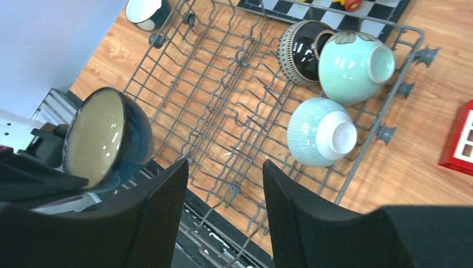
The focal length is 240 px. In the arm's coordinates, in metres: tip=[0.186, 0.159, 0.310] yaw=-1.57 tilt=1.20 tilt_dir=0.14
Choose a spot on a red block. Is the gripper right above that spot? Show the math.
Red block: at (457, 153)
Spot straight below the gripper: (289, 192)
Offset right in the image ≈ 0.235 m
Offset up in the image ≈ 0.046 m
Image right, in the arm's axes = (cos(yaw), sin(yaw)) = (cos(-1.57), sin(-1.57)) = (0.001, -1.000)
Image up, in the arm's axes = (-sin(yaw), cos(yaw)) = (1.000, 0.001)
Move = offset right * image right + offset up * image up = 0.235 * (0.001, -1.000) + 0.046 * (1.000, 0.001) = (0.046, -0.235) m
Target = tip + move = (0.186, 0.159) + (0.046, -0.235) = (0.232, -0.076) m
Length of the move = sqrt(0.046^2 + (-0.235)^2) = 0.239 m
Lined up (within 0.02 m)? 0.239 >= 0.02, so no
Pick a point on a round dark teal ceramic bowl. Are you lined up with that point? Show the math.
Round dark teal ceramic bowl: at (109, 142)
Spot straight below the gripper: (289, 192)
Offset right in the image ≈ -0.162 m
Offset up in the image ≈ 0.042 m
Image right, in the arm's axes = (cos(yaw), sin(yaw)) = (cos(-1.57), sin(-1.57)) = (0.001, -1.000)
Image up, in the arm's axes = (-sin(yaw), cos(yaw)) = (1.000, 0.001)
Move = offset right * image right + offset up * image up = -0.162 * (0.001, -1.000) + 0.042 * (1.000, 0.001) = (0.042, 0.162) m
Target = tip + move = (0.186, 0.159) + (0.042, 0.162) = (0.228, 0.321) m
Length of the move = sqrt(0.042^2 + 0.162^2) = 0.167 m
Lined up (within 0.02 m)? 0.167 >= 0.02, so no
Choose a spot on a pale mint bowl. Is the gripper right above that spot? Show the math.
Pale mint bowl: at (357, 62)
Spot straight below the gripper: (289, 192)
Offset right in the image ≈ 0.119 m
Offset up in the image ≈ 0.169 m
Image right, in the arm's axes = (cos(yaw), sin(yaw)) = (cos(-1.57), sin(-1.57)) = (0.001, -1.000)
Image up, in the arm's axes = (-sin(yaw), cos(yaw)) = (1.000, 0.001)
Move = offset right * image right + offset up * image up = 0.119 * (0.001, -1.000) + 0.169 * (1.000, 0.001) = (0.169, -0.119) m
Target = tip + move = (0.186, 0.159) + (0.169, -0.119) = (0.355, 0.040) m
Length of the move = sqrt(0.169^2 + (-0.119)^2) = 0.207 m
Lined up (within 0.02 m)? 0.207 >= 0.02, so no
